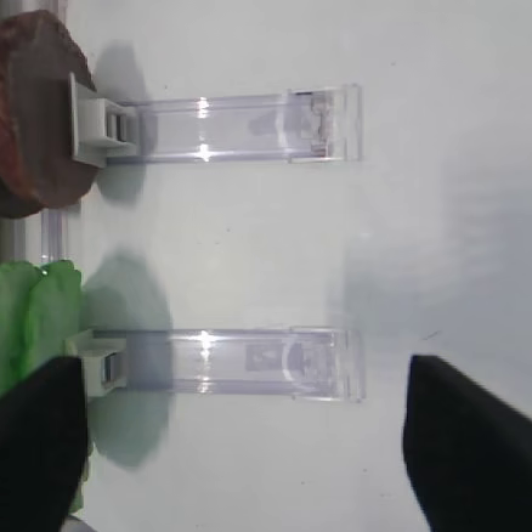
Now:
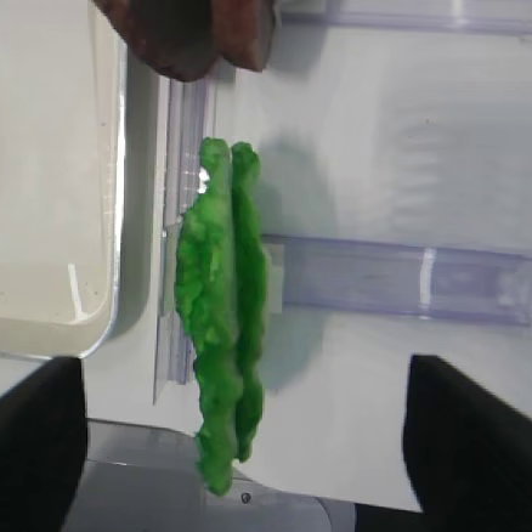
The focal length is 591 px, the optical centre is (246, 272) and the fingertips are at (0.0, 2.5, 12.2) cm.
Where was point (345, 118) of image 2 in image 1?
[166, 232]
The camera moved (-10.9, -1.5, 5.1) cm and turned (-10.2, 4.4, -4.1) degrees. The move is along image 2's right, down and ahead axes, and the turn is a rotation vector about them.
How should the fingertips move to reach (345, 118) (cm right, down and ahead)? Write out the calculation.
In image 1: (166, 232)
Lens distortion: small
Without the rotation = (166, 232) rotated by (10.2, -4.4, 4.1) degrees = (123, 115)
Disparity in x = 123 - 345 = -222 px
Pixels from centre = 123 - 246 = -123 px
Depth = (focal length × move right - pixels from centre × move ahead) / disparity = (591 × (-10.9) - (-123) × 5.1) / (-222) = (-6441.9 - (-627.3)) / (-222) = -5814.6 / (-222) = 26.2 cm
Right of the camera = (x - centre x) × depth / focal length = (345 - 246) × 26.2 / 591 = 4.4 cm
Down from the camera = (y - centre y) × depth / focal length = (118 - 272) × 26.2 / 591 = -6.8 cm
From the fingertips = (right, down, depth) - fingertips = (4.4, -6.8, 26.2) - (0.0, 2.5, 12.2) = (4.4, -9.3, 14.0) cm
Between the fingers? no
